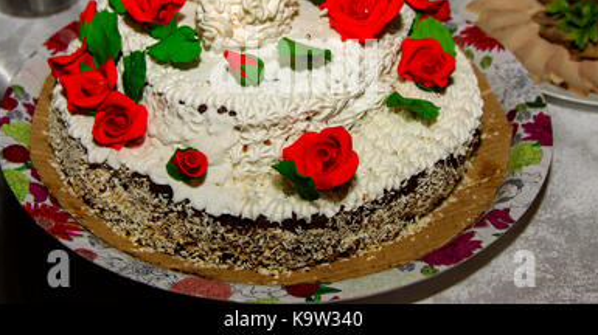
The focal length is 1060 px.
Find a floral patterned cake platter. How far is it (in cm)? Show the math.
Position in the image: (421, 269)
Endpoints: (11, 189), (547, 171)
Size in pixels = √((547 - 11)² + (189 - 171)²) = 536 px
Physical size ≈ 40.3 cm
Depth = focal length · physical size / size in pixels = 1060 · 40.3 / 536 = 79.7 cm
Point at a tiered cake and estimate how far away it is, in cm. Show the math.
Position in the image: (263, 98)
Endpoints: (52, 107), (477, 92)
Size in pixels = √((477 - 52)² + (107 - 92)²) = 425 px
Physical size ≈ 31.0 cm
Depth = focal length · physical size / size in pixels = 1060 · 31.0 / 425 = 77.3 cm
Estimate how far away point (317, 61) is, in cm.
76.5
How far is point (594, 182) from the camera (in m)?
0.857
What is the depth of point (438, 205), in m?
0.809
